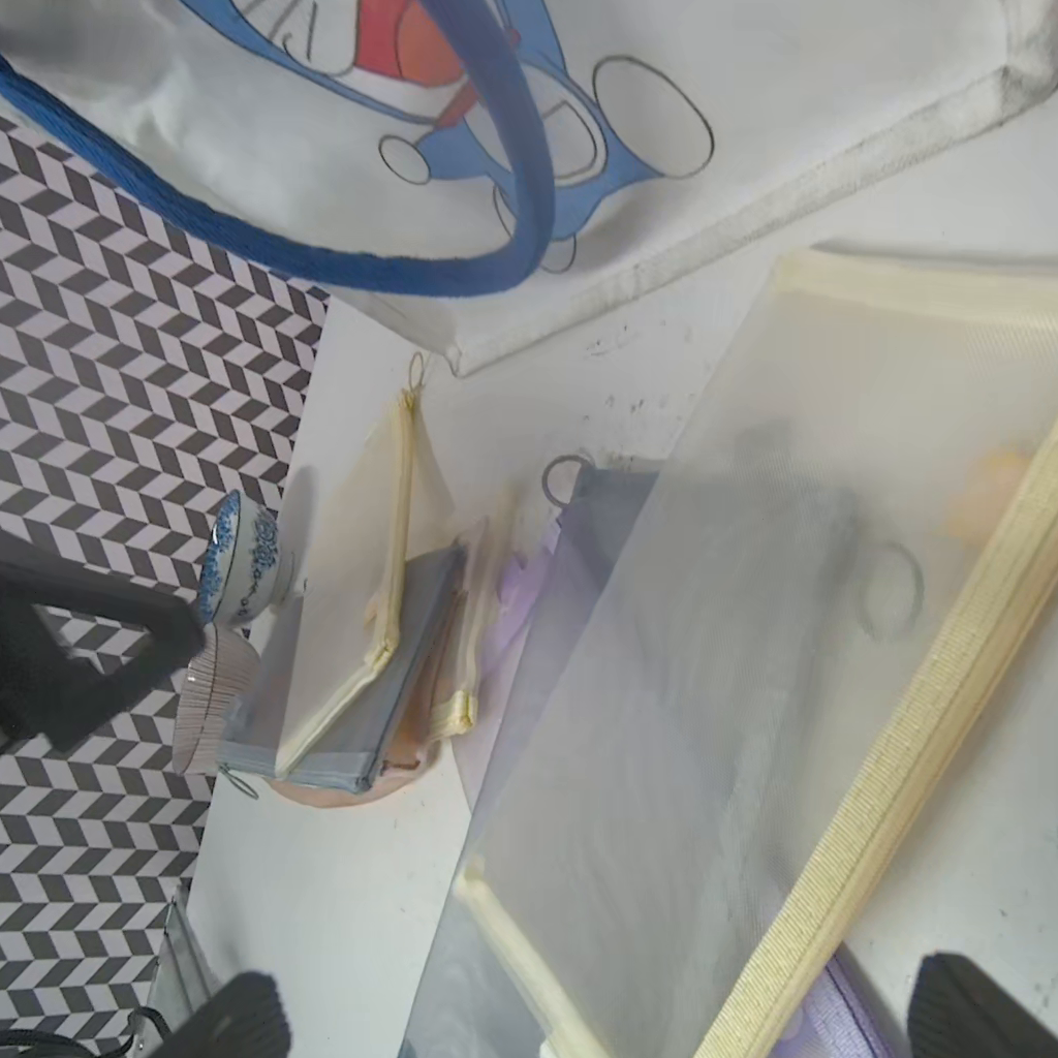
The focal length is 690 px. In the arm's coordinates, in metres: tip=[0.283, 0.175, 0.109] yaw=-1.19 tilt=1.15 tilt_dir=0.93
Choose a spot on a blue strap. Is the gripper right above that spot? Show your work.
Blue strap: at (395, 275)
Going straight down, the gripper lands at: (882, 988)
Gap right in the picture ≈ -0.109 m
Gap up in the picture ≈ 0.227 m
Picture right, in the arm's axes = (cos(yaw), sin(yaw)) = (cos(-1.19), sin(-1.19)) = (0.372, -0.928)
Picture up, in the arm's axes = (-sin(yaw), cos(yaw)) = (0.928, 0.372)
Move = gap right × picture right + gap up × picture up = -0.109 × (0.372, -0.928) + 0.227 × (0.928, 0.372) = (0.170, 0.186) m
Target = tip + move = (0.283, 0.175) + (0.170, 0.186) = (0.453, 0.361) m
Distance to move = √(0.170² + 0.186²) = 0.252 m
Lined up (within 0.02 m)? 0.252 ≥ 0.02, so no
